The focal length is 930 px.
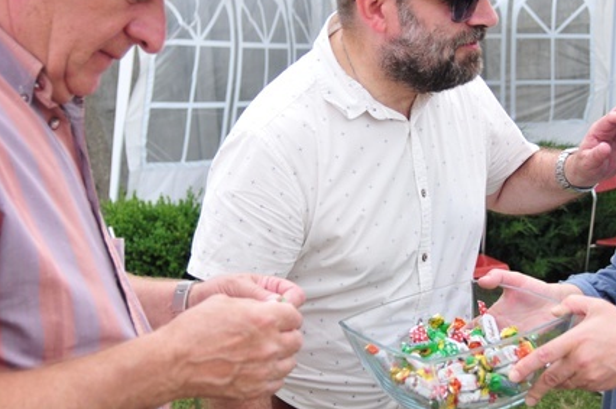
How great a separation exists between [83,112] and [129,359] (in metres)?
0.59

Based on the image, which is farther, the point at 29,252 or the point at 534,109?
the point at 534,109

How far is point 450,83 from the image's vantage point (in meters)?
2.30

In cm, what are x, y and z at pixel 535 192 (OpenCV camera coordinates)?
(68, -3, 275)

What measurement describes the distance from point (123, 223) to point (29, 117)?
4690 mm

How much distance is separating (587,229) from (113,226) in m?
3.27

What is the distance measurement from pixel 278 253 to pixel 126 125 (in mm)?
4802

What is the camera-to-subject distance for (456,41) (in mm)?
2291

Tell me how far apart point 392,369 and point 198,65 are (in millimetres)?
5279

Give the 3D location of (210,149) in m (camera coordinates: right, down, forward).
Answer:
(-0.74, -0.42, 7.25)

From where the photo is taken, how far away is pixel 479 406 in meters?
1.88

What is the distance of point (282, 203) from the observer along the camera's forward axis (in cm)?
214

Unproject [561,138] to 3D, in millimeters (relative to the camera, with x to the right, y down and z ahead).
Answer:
(2260, -592, 8117)

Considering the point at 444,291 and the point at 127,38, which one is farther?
the point at 444,291

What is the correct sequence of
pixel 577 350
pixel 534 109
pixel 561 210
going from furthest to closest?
pixel 534 109
pixel 561 210
pixel 577 350

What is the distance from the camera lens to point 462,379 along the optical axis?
6.09 ft

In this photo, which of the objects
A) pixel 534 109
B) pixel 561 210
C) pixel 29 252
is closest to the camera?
pixel 29 252

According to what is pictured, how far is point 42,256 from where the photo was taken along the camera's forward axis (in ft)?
4.61

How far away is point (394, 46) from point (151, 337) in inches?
44.7

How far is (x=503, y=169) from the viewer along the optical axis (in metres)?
2.76

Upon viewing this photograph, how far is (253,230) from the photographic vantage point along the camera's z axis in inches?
83.5

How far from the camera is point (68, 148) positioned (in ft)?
5.64
